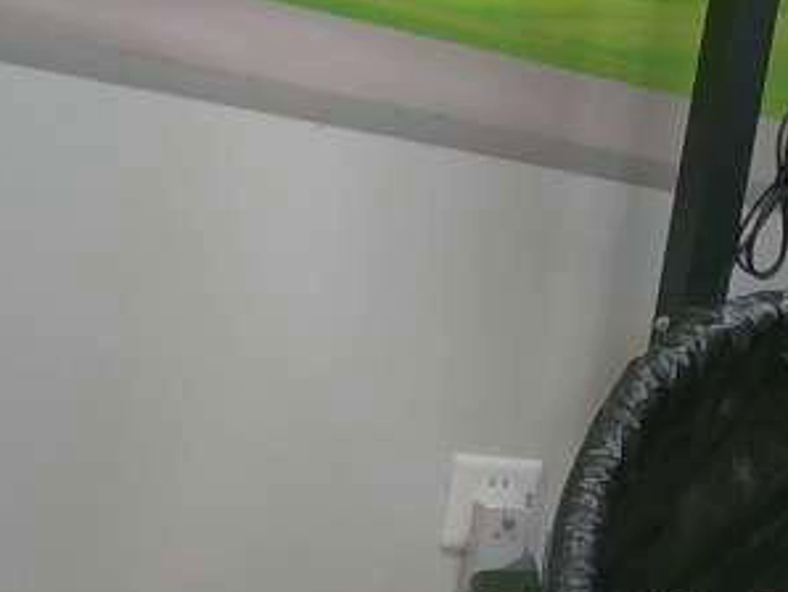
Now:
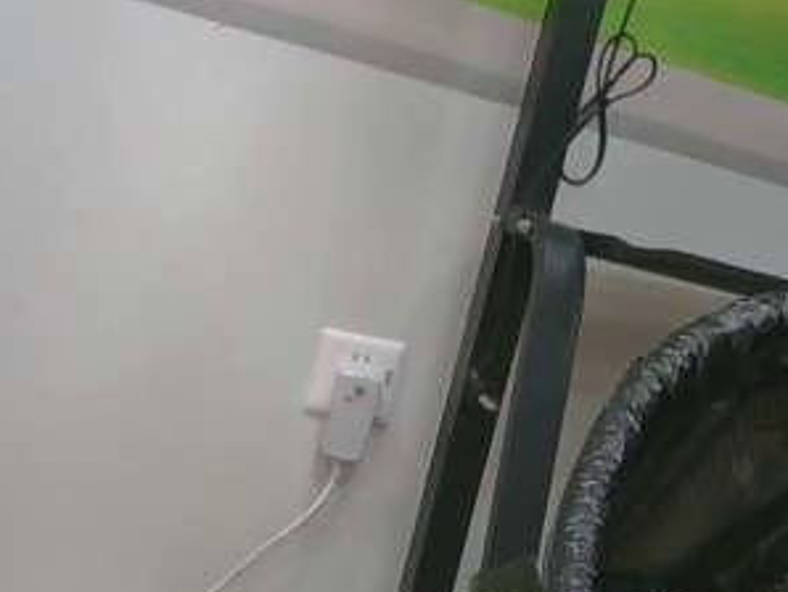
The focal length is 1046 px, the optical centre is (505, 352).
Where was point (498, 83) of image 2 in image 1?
[619, 161]
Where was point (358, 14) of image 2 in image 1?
[468, 99]
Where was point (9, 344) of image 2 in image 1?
[104, 520]
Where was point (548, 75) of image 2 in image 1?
[710, 155]
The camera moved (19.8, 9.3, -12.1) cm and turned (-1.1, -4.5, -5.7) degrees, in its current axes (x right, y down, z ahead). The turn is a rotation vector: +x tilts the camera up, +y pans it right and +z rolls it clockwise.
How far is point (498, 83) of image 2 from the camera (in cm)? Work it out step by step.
Same point in image 1: (619, 161)
Lens distortion: small
Without the rotation = (619, 161) rotated by (1.1, 4.5, 5.7) degrees = (723, 154)
Shift in x = 723 − 498 = 225 px
Pixels from centre = 723 − 505 = 218 px
Depth = (focal length × move right − pixels from centre × move ahead) / shift = (1046 × 19.8 − 218 × (-12.1)) / 225 = (20710.8 − (-2637.8)) / 225 = 23348.6 / 225 = 103.8 cm
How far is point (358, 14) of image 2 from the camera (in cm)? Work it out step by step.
Same point in image 1: (468, 99)
Lens distortion: small
Without the rotation = (468, 99) rotated by (1.1, 4.5, 5.7) degrees = (577, 79)
Shift in x = 577 − 358 = 219 px
Pixels from centre = 577 − 505 = 72 px
Depth = (focal length × move right − pixels from centre × move ahead) / shift = (1046 × 19.8 − 72 × (-12.1)) / 219 = (20710.8 − (-871.2)) / 219 = 21582 / 219 = 98.5 cm
